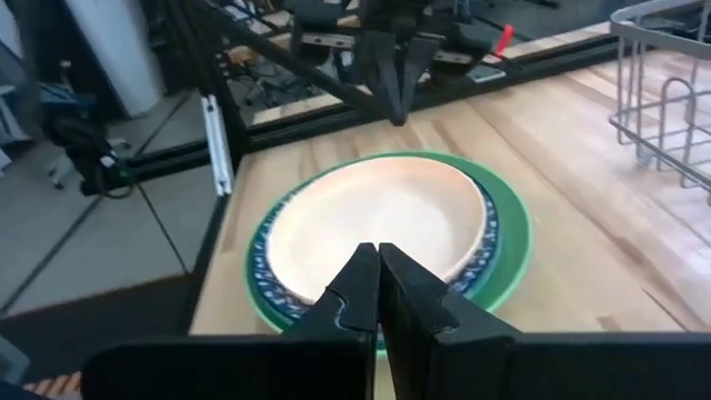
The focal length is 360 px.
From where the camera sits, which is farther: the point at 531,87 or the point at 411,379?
the point at 531,87

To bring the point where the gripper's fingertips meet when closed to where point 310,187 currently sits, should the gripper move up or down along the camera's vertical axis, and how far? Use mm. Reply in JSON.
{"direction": "up", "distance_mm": 29}

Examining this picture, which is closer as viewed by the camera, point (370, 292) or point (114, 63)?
point (370, 292)

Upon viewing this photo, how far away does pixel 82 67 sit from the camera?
3103 mm

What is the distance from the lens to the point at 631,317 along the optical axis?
247 millimetres

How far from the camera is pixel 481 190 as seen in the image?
0.306 metres

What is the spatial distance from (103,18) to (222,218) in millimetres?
3665

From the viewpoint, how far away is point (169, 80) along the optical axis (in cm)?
367.7

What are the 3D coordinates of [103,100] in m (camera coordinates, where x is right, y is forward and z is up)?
(-2.282, 3.282, 0.891)

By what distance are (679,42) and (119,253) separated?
2.329 metres

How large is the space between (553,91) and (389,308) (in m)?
0.568

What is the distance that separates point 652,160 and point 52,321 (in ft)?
7.251

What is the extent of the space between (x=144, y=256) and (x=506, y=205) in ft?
6.679

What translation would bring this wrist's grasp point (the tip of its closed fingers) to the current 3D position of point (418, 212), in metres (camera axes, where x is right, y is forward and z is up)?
(0.047, 0.212, 0.005)

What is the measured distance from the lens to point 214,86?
1.760 ft

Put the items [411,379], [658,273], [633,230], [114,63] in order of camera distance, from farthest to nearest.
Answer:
[114,63]
[633,230]
[658,273]
[411,379]

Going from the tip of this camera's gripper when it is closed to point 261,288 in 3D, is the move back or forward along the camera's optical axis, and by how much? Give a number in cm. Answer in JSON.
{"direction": "forward", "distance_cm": 17.5}

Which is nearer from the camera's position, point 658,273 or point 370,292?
point 370,292

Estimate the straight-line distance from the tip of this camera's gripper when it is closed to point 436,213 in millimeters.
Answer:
210

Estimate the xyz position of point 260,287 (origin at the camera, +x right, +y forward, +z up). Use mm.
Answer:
(-73, 286, -71)

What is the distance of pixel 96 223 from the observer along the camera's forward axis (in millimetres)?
2305

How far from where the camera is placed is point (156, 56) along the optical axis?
3544 millimetres

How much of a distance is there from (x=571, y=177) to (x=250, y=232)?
0.357 m

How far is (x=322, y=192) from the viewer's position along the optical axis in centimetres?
36.2

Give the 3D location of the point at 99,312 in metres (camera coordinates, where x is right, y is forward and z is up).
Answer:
(-1.160, 1.638, -0.525)

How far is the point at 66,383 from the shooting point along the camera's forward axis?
1360mm

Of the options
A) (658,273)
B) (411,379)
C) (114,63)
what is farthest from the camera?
(114,63)
